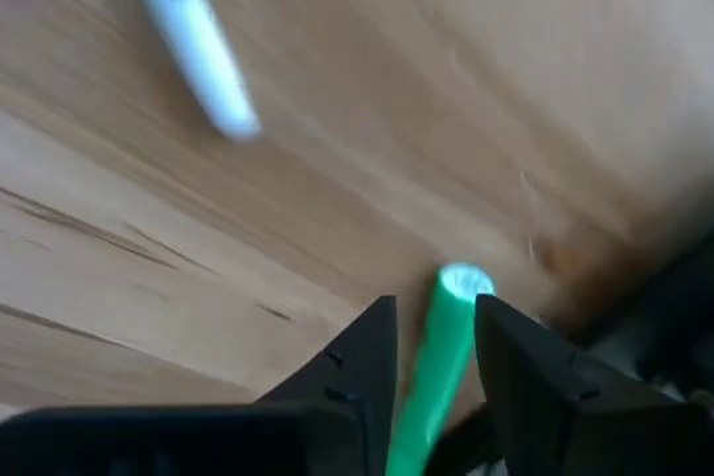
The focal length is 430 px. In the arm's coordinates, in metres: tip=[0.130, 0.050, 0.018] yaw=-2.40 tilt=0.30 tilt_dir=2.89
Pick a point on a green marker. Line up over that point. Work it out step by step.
Green marker: pixel (434, 356)
Where the gripper would land: (409, 229)
Gap right in the image: about 0.009 m
Gap up in the image: about -0.051 m
Image right, in the arm's axes = (cos(yaw), sin(yaw)) = (cos(-2.40), sin(-2.40)) = (-0.737, -0.675)
Image up, in the arm's axes = (-sin(yaw), cos(yaw)) = (0.675, -0.737)
Move = gap right * image right + gap up * image up = 0.009 * (-0.737, -0.675) + (-0.051) * (0.675, -0.737) = (-0.041, 0.032) m
Target = tip + move = (0.130, 0.050) + (-0.041, 0.032) = (0.089, 0.082) m
Length of the move = sqrt((-0.041)^2 + 0.032^2) = 0.052 m
Lined up before moving (within 0.02 m)? 0.052 >= 0.02, so no
